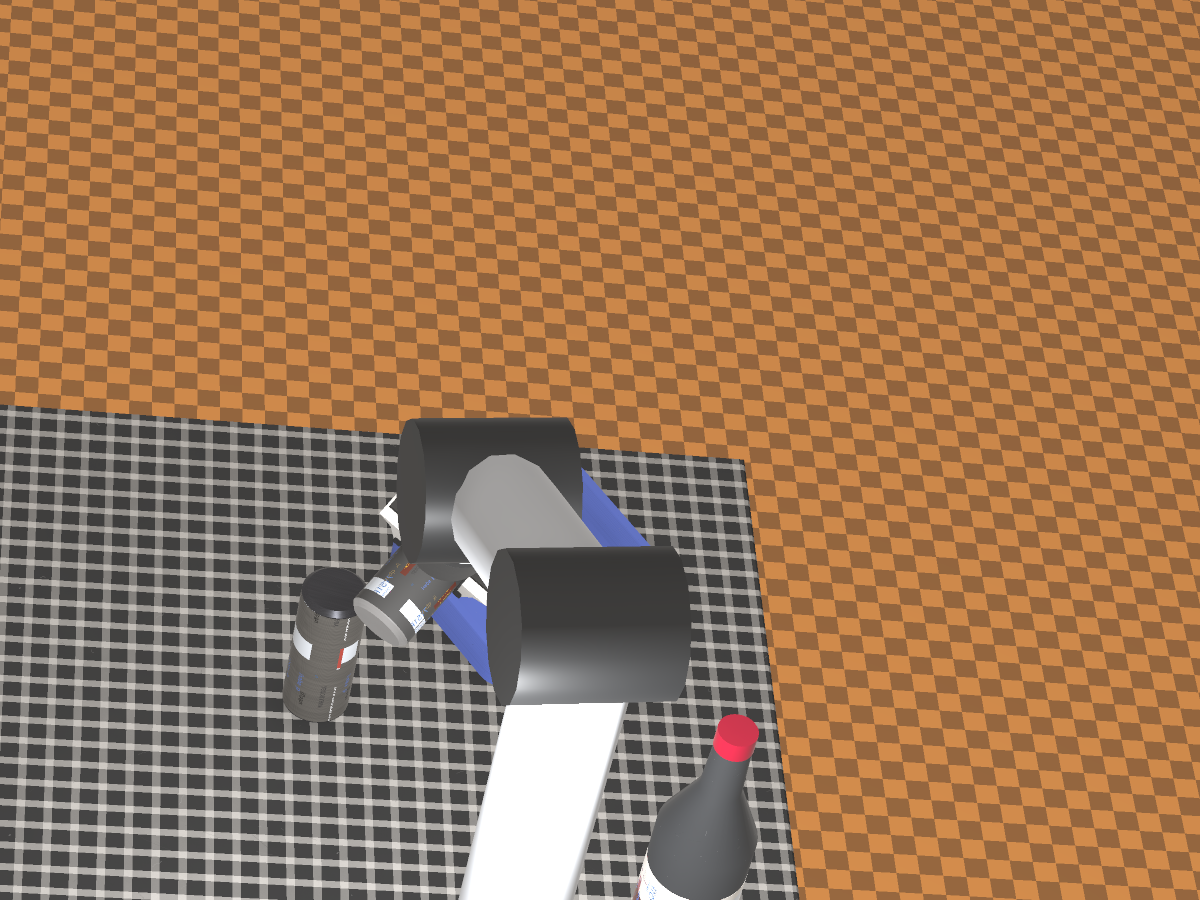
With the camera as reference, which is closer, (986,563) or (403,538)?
(403,538)

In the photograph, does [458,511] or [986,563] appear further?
[986,563]

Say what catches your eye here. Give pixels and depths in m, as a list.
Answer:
- can (324,646): 3.140 m

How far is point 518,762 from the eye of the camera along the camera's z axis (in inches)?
106.02

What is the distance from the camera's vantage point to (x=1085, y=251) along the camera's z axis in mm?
5183

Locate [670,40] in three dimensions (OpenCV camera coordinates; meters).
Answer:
(0.093, -0.539, 5.328)

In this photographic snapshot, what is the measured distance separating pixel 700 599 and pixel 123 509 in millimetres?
484

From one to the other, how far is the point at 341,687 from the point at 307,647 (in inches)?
2.14

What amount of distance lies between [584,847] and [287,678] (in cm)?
49.4

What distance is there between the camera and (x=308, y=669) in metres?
3.164

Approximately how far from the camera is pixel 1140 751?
460.1 cm

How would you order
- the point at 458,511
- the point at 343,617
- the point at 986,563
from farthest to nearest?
the point at 986,563, the point at 343,617, the point at 458,511

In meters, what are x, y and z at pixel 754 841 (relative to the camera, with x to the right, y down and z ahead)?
(0.113, 0.286, 2.956)

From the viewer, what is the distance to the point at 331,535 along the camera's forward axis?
11.000 ft

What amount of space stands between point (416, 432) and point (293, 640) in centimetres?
38.7

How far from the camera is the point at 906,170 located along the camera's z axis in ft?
17.161

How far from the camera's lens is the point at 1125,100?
17.748 feet

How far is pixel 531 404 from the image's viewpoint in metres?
4.814
